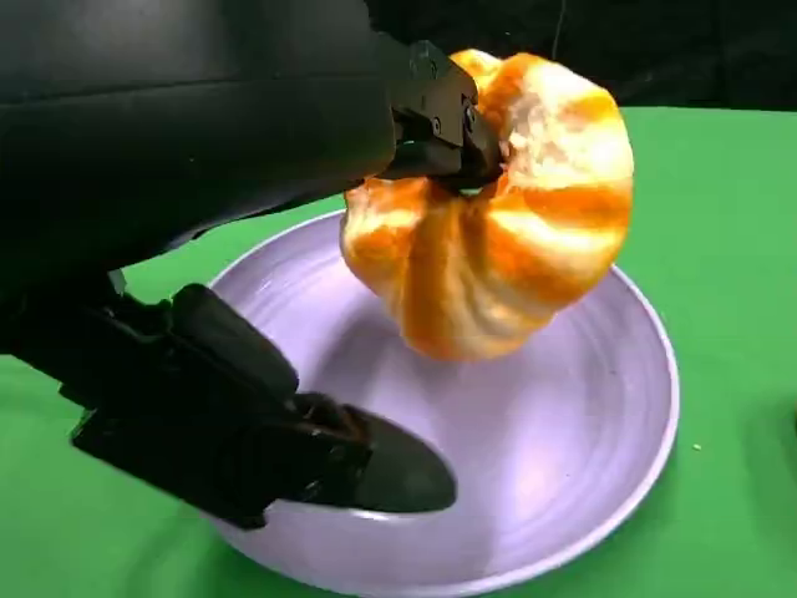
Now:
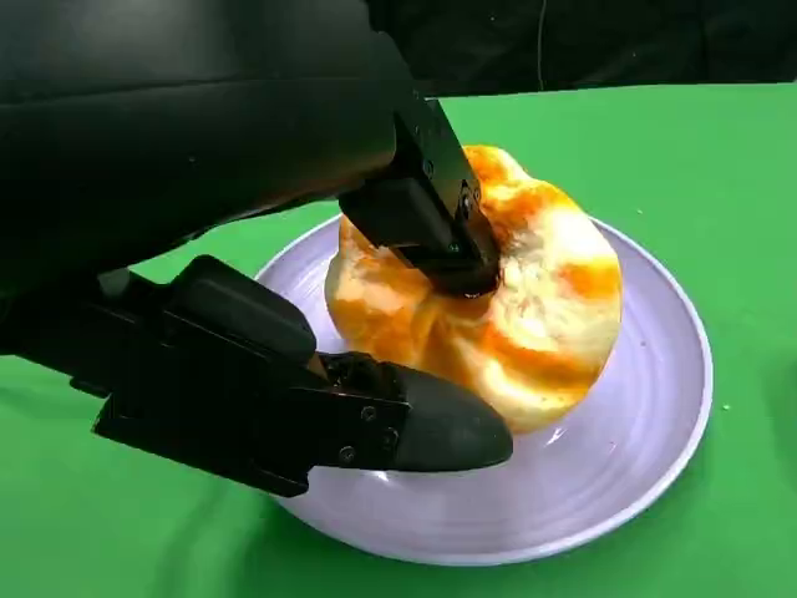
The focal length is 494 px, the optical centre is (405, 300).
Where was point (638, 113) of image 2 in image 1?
[640, 134]
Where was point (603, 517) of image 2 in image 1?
[541, 551]
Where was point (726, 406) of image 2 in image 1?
[697, 446]
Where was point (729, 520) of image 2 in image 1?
[683, 564]
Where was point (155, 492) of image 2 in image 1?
[91, 486]
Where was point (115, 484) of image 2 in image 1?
[52, 474]
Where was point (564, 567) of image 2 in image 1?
out of view
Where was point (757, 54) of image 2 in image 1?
[775, 84]
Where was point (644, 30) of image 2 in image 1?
[661, 54]
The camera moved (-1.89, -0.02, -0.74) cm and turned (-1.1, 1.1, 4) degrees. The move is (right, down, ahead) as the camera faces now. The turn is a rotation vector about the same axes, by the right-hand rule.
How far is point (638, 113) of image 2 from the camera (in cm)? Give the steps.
In image 1: (640, 134)
Lens distortion: small
Without the rotation = (640, 134) rotated by (1.1, -1.1, -4) degrees = (618, 109)
Parallax in x = 618 - 638 = -20 px
Pixels from centre = 618 - 405 = 213 px
Depth = (focal length * move right - pixels from centre * move ahead) / parallax = (494 * (-1.89) - 213 * (-0.74)) / (-20) = (-933.66 - (-157.62)) / (-20) = -776.04 / (-20) = 38.8 cm
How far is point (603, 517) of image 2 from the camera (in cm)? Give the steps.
In image 1: (541, 551)
Lens distortion: small
Without the rotation = (541, 551) rotated by (1.1, -1.1, -4) degrees = (546, 528)
Parallax in x = 546 - 603 = -57 px
Pixels from centre = 546 - 405 = 141 px
Depth = (focal length * move right - pixels from centre * move ahead) / parallax = (494 * (-1.89) - 141 * (-0.74)) / (-57) = (-933.66 - (-104.34)) / (-57) = -829.32 / (-57) = 14.5 cm
